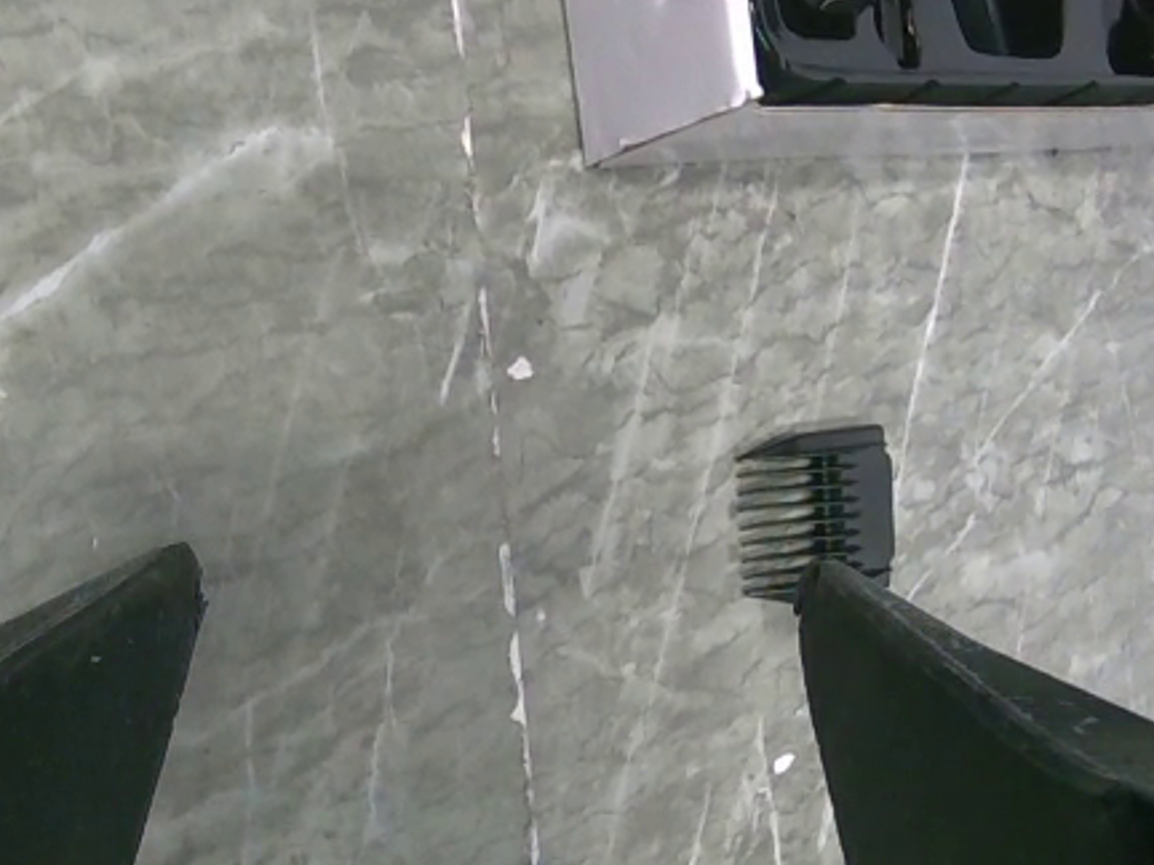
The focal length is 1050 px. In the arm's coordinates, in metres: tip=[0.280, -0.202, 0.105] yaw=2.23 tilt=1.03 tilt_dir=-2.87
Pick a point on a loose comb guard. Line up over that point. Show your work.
Loose comb guard: pixel (813, 508)
Where the gripper would land: (284, 546)
Error right in the picture ≈ 0.153 m
Error up in the picture ≈ 0.009 m
Picture right, in the arm's axes = (cos(yaw), sin(yaw)) = (cos(2.23), sin(2.23)) = (-0.612, 0.790)
Picture up, in the arm's axes = (-sin(yaw), cos(yaw)) = (-0.790, -0.612)
Move = error right × picture right + error up × picture up = 0.153 × (-0.612, 0.790) + 0.009 × (-0.790, -0.612) = (-0.101, 0.115) m
Goal = tip + move = (0.280, -0.202) + (-0.101, 0.115) = (0.179, -0.087) m
Length of the move = √((-0.101)² + 0.115²) = 0.153 m
Lined up before moving (within 0.02 m)? 0.153 ≥ 0.02, so no
